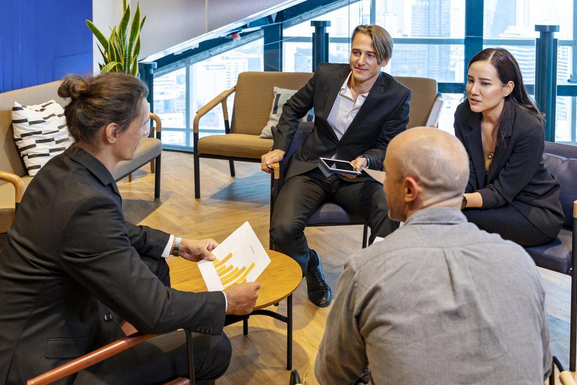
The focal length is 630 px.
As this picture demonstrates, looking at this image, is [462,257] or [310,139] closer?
[462,257]

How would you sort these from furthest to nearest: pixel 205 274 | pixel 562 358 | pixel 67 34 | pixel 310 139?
1. pixel 67 34
2. pixel 310 139
3. pixel 562 358
4. pixel 205 274

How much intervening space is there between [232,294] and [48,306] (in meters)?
0.53

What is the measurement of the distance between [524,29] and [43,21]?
4.06m

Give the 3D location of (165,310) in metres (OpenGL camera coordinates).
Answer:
(-0.34, -0.32, -1.73)

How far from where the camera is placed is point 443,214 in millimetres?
1354

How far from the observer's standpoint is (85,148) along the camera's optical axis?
5.93 feet

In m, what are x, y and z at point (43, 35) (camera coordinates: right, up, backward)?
(-2.04, 1.30, -5.26)

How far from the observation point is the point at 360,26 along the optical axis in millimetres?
3530

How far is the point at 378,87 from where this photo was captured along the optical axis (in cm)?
351

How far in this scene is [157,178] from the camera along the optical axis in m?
5.25

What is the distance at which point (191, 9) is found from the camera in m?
6.99

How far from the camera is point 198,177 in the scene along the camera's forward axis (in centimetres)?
523

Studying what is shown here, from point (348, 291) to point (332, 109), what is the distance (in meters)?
2.37

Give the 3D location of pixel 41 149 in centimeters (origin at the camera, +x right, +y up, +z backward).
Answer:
(-160, 28, -409)

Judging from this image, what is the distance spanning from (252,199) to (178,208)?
646 millimetres

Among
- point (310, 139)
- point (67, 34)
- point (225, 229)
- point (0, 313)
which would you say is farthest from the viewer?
point (67, 34)

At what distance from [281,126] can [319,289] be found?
3.24 ft

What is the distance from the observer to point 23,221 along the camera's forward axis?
5.63ft

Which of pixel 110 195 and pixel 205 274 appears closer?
pixel 110 195

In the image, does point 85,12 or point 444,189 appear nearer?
point 444,189

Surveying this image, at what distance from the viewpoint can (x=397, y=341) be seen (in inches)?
49.1

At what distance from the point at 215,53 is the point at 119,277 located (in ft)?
17.9
